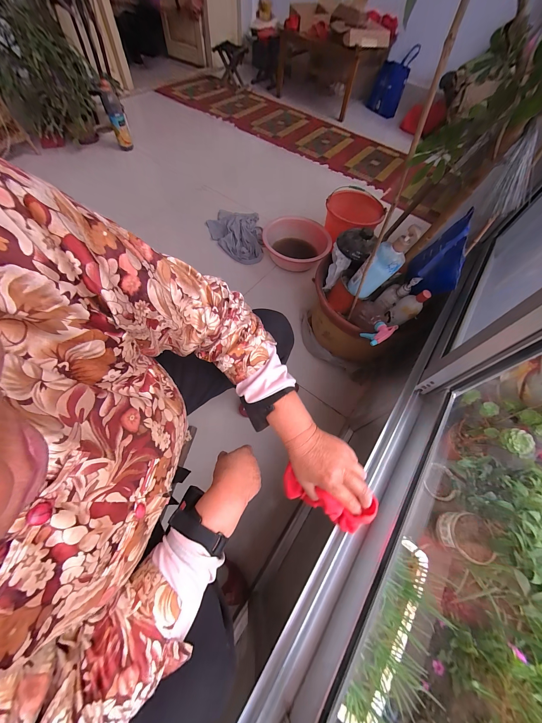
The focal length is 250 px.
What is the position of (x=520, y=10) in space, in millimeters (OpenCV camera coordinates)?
(378, -531, 372)

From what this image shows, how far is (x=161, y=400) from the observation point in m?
0.284

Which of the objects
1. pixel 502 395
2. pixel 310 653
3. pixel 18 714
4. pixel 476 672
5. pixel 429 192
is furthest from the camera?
pixel 502 395

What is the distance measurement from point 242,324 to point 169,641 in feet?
1.255

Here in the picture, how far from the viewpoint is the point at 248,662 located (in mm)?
565

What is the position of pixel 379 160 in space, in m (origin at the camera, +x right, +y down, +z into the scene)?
(0.936, -1.731, 2.114)

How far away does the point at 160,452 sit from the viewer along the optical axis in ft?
0.913

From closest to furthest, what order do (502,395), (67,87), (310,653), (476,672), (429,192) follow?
(310,653), (429,192), (476,672), (502,395), (67,87)

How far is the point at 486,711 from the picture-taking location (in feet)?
2.956

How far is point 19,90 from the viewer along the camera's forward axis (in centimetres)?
163.6

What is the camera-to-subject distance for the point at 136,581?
290 millimetres

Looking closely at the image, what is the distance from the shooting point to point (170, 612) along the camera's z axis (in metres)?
0.276

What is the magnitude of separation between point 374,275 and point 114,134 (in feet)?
8.195

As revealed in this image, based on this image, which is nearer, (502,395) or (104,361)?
(104,361)

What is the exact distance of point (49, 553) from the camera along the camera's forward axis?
0.187 m

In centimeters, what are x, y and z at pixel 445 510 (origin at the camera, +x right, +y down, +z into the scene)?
(79.5, 68.2, 112.3)

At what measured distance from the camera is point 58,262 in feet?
0.556

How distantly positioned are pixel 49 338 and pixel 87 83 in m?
2.758

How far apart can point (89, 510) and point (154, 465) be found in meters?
0.066

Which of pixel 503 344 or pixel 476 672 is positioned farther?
pixel 476 672

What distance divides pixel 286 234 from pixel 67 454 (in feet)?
5.242

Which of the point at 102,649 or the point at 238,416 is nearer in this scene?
the point at 102,649

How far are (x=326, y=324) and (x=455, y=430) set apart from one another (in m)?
0.890
